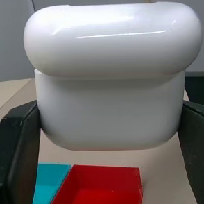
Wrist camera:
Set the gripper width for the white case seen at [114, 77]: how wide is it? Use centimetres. About 4.7cm.
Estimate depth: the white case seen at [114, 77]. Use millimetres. About 78mm.
